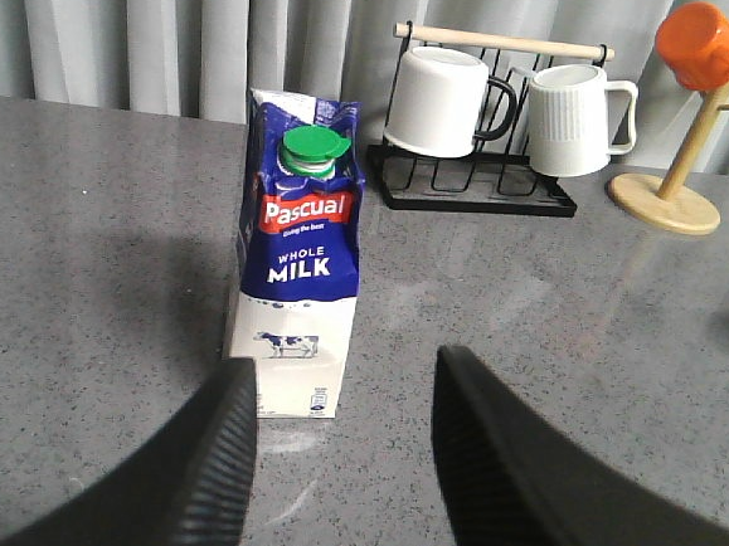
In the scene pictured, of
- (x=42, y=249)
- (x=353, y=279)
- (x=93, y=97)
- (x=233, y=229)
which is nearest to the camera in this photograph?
(x=353, y=279)

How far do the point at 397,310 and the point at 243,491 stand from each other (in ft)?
1.41

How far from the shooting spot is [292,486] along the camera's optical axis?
0.38 meters

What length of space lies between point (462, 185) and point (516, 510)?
2.240ft

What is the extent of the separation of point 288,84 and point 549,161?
0.34 meters

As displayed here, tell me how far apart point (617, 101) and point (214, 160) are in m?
0.43

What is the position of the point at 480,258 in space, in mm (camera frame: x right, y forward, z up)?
(115, 614, 15)

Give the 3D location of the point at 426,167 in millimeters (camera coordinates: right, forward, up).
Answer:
(75, 748, 128)

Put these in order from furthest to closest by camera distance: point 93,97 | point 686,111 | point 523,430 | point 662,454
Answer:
point 686,111
point 93,97
point 662,454
point 523,430

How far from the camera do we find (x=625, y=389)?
49.5cm

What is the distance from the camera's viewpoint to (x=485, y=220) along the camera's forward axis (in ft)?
2.21

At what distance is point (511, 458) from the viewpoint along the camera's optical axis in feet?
0.25

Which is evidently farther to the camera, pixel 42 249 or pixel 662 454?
pixel 42 249

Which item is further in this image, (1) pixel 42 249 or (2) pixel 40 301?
(1) pixel 42 249

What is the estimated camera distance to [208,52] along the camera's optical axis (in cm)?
72.4

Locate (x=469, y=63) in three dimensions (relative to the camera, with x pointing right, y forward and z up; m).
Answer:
(0.101, 0.585, 0.202)

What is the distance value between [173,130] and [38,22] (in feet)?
0.60

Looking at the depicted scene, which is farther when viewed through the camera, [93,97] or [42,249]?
[93,97]

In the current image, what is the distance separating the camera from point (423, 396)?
1.486 ft

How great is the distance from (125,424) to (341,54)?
0.53m

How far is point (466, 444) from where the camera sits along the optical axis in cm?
9.4

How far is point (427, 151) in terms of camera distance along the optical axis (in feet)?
1.98

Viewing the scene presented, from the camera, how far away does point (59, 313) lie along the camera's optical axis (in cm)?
45.6
